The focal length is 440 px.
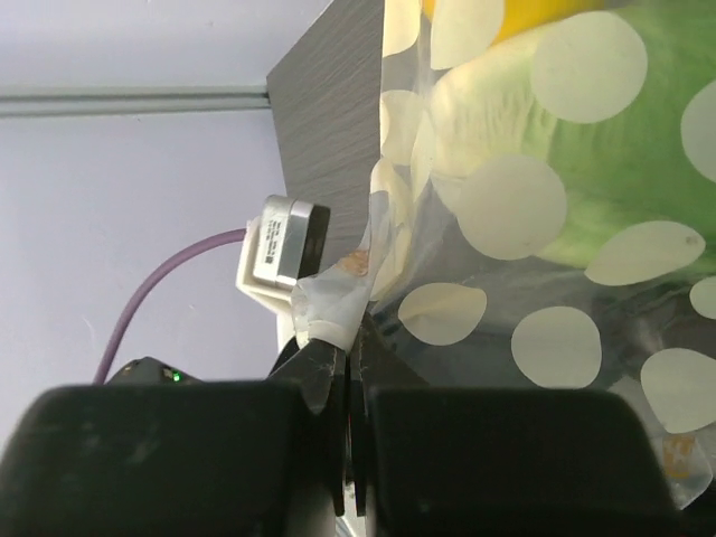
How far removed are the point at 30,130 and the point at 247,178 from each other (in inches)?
11.30

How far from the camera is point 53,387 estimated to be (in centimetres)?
58.6

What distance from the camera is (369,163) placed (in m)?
0.446

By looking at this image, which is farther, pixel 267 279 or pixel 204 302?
pixel 204 302

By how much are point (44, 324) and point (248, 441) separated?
2.255 feet

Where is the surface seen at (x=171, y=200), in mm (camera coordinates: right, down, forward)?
(-280, -100, 650)

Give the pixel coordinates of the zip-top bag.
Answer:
[526, 324]

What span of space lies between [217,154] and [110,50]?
0.218 meters

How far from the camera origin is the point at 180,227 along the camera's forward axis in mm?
657

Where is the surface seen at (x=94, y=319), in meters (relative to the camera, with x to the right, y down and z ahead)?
(-0.370, 0.072, 0.606)

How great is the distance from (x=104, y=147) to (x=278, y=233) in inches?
21.12

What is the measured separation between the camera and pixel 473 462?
0.102 ft

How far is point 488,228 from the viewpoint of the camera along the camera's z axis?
0.193 m

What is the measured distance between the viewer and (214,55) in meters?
0.535

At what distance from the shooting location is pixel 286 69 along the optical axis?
0.567m

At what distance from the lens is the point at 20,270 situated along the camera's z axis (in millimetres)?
563

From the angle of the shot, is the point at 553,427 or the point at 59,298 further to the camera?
the point at 59,298

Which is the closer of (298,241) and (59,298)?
(298,241)
